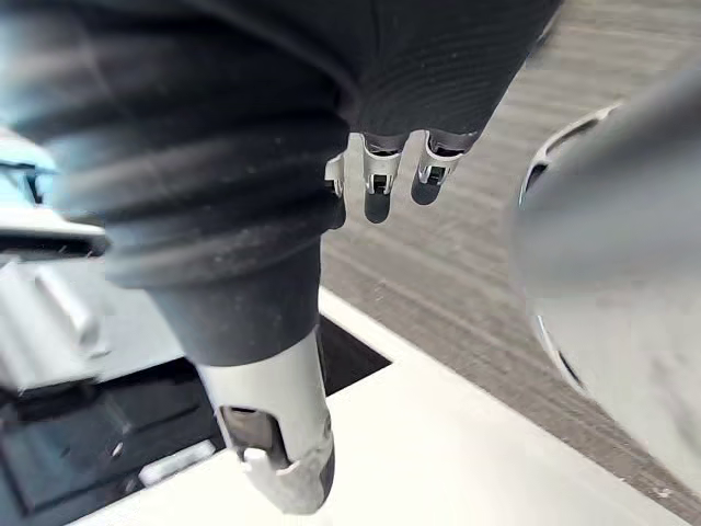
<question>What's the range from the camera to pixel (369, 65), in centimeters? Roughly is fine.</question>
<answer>Maybe 6 centimeters.</answer>
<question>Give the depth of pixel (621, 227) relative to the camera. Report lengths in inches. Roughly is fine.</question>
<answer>4 inches from the camera.</answer>
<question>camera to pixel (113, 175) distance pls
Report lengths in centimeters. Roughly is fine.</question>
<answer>It's about 5 centimeters away.</answer>
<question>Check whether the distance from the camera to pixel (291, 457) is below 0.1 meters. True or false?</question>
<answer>True</answer>
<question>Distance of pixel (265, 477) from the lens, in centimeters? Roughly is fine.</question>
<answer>Its depth is about 8 centimeters.</answer>
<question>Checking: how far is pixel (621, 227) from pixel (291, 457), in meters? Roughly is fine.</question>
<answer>About 0.12 meters apart.</answer>
